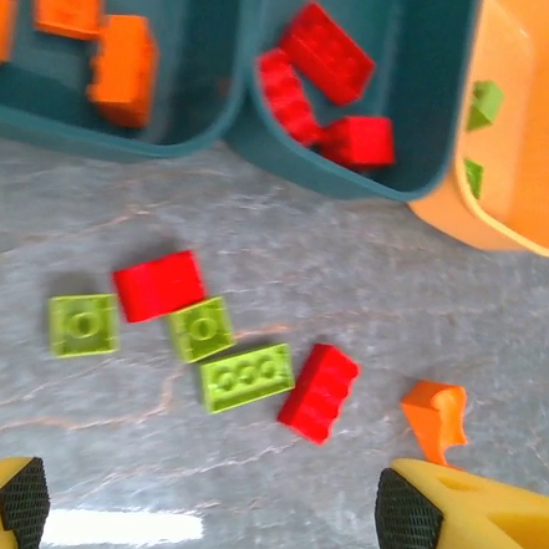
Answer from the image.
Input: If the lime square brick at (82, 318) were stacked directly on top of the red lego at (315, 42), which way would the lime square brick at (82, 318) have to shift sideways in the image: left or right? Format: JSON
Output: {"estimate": "right"}
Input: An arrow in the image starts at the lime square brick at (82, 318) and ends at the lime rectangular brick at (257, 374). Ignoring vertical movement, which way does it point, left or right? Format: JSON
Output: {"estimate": "right"}
